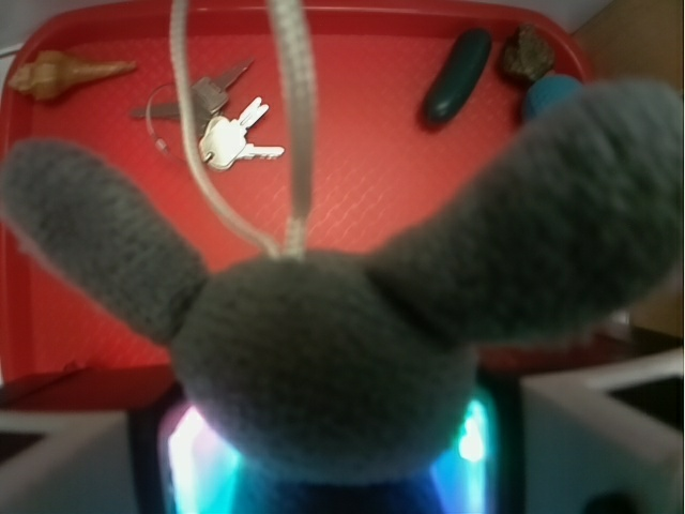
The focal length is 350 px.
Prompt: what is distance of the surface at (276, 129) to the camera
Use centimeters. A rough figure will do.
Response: 24 centimeters

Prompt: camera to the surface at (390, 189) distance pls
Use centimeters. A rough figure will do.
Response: 24 centimeters

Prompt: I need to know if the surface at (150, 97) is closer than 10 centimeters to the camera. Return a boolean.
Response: False

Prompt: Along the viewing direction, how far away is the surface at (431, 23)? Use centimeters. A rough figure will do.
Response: 23 centimeters

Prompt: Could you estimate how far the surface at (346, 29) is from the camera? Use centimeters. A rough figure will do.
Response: 23 centimeters

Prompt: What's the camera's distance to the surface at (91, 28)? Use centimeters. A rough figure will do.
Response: 22 centimeters

